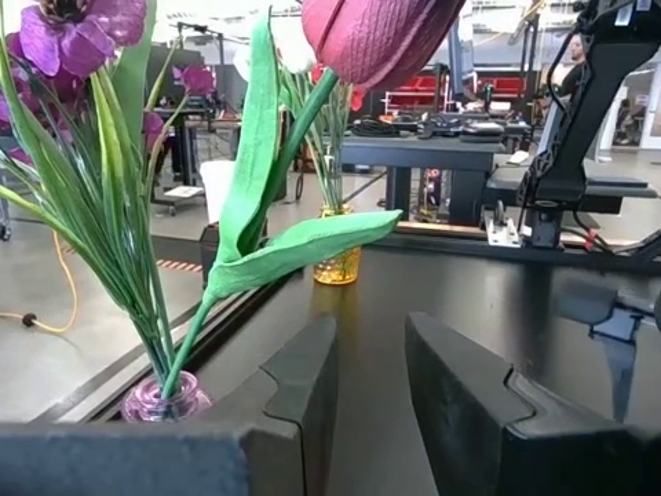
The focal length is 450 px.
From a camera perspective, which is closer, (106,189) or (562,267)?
(106,189)

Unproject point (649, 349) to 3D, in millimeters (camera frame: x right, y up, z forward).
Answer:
(333, -106, 458)

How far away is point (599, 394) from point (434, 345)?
0.391m

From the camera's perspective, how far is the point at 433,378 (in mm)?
84

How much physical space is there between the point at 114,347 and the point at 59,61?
207.9 centimetres

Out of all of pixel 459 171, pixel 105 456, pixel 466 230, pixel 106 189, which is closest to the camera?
pixel 105 456

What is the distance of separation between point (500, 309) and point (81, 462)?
56.3 centimetres

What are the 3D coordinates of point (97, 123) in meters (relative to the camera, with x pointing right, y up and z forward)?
(-0.119, 0.064, 0.227)

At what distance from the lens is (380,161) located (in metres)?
1.097

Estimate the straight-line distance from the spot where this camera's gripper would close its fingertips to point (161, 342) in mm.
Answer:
177

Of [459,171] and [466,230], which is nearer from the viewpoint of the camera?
[466,230]

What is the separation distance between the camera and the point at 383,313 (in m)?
0.530

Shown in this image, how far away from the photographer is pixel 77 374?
182.9cm

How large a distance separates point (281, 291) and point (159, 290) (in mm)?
339

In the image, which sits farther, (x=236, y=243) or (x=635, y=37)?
(x=635, y=37)

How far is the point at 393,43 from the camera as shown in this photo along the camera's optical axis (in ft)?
0.330

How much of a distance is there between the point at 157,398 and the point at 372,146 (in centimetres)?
92.2

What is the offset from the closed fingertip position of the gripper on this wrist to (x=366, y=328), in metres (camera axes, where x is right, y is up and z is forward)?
(0.030, -0.070, 0.387)

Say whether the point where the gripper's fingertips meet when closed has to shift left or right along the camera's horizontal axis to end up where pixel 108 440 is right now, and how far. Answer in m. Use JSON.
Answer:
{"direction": "left", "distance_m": 0.028}

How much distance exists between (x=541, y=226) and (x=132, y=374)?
24.41 inches

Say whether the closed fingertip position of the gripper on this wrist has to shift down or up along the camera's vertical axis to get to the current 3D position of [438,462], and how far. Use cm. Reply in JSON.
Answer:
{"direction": "down", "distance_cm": 2.0}

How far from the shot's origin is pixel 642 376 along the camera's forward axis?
1.356ft

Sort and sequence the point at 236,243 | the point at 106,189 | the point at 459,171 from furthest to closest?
the point at 459,171 > the point at 106,189 > the point at 236,243

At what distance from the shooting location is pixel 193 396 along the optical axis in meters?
0.259

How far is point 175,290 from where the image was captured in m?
2.602

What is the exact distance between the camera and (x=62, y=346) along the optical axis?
2022 mm

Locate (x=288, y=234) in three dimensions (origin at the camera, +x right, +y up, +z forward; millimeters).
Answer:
(-14, 4, 145)
